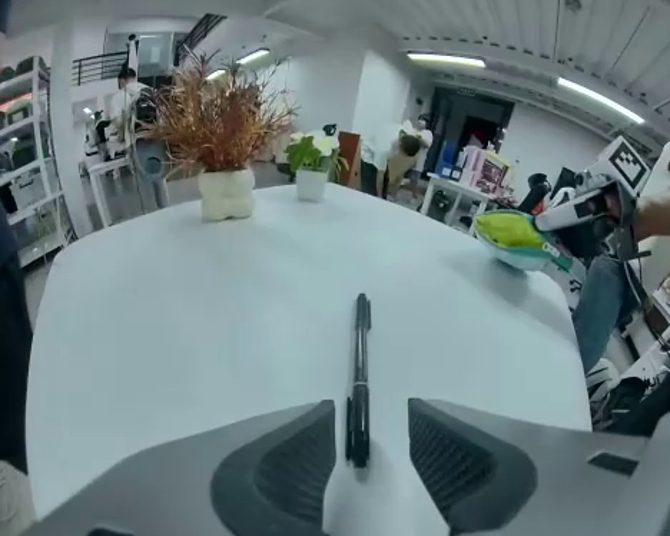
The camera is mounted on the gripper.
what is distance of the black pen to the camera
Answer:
Depth: 5.8 inches.
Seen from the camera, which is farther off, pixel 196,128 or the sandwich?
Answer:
No sandwich in view, so I can't say.
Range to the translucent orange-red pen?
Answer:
I'd need a view that shows the translucent orange-red pen, and this one doesn't.
